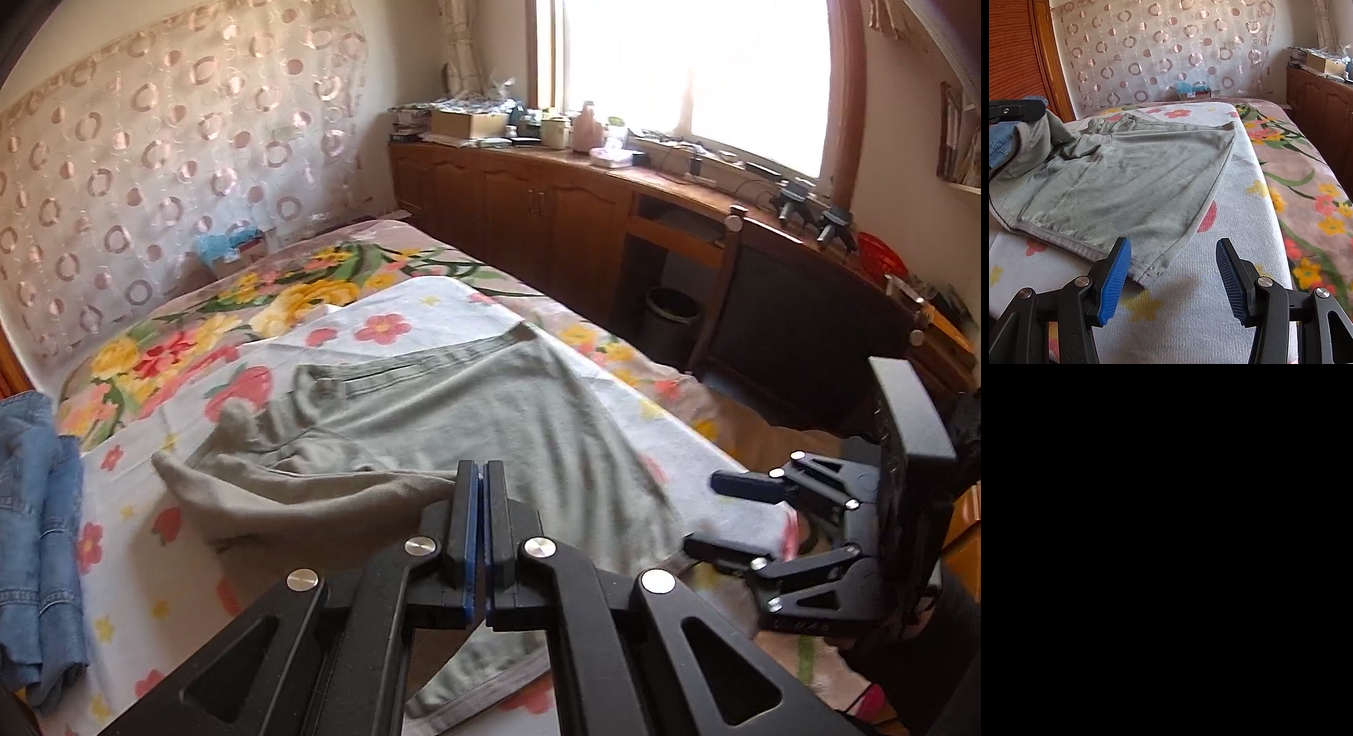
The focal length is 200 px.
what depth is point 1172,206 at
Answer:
159 mm
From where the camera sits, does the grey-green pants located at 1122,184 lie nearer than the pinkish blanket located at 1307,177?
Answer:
Yes
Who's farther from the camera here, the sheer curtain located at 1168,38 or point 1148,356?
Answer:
The sheer curtain located at 1168,38
